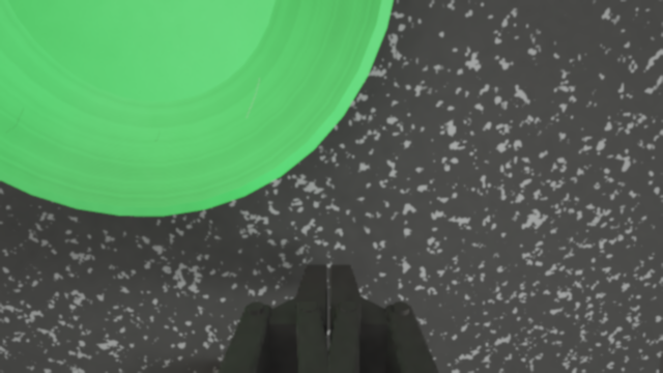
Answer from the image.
Depth-wise, which is further back, the surface at (431, 42) or the surface at (597, 219)? the surface at (597, 219)
Does the surface at (453, 291) fall at a range of less than 10 inches from the camera? Write 1 for yes and 0 for no. 1
depth of the surface at (458, 286)
Measure in inches. 6.1 inches
